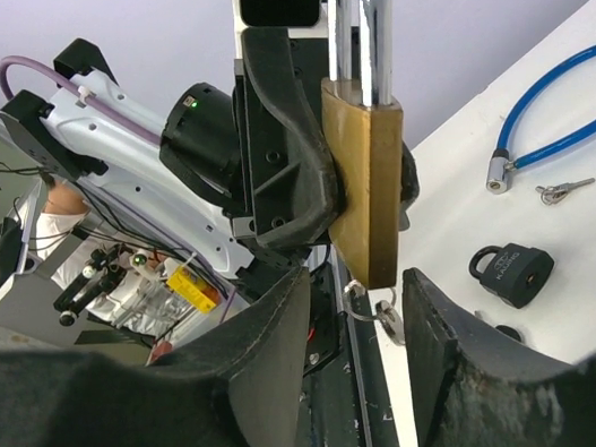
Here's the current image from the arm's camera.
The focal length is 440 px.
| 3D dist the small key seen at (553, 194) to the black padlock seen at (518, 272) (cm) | 11.8 |
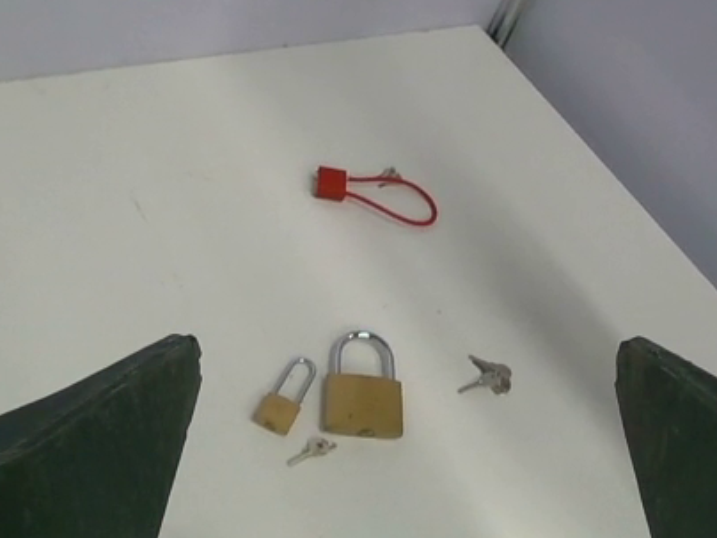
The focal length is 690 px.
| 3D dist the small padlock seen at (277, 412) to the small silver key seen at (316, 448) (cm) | 4.3 |
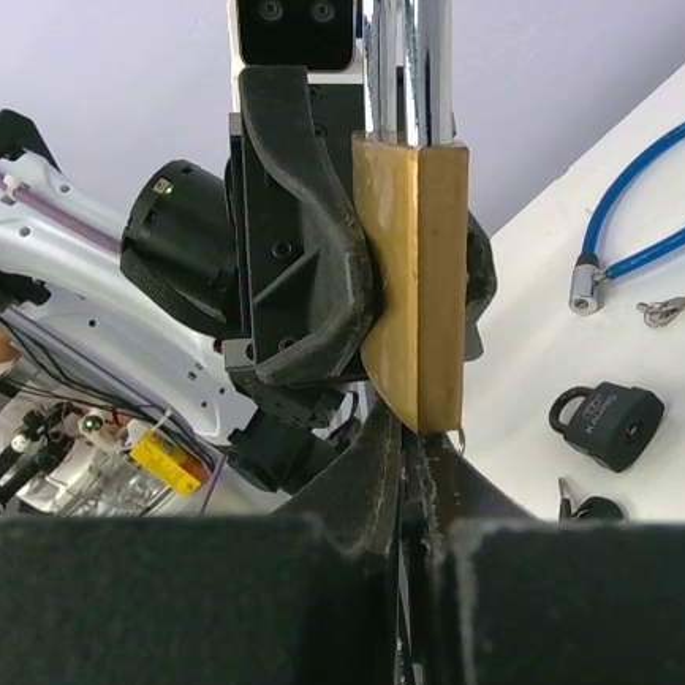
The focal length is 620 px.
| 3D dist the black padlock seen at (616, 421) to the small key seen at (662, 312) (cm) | 11.8 |
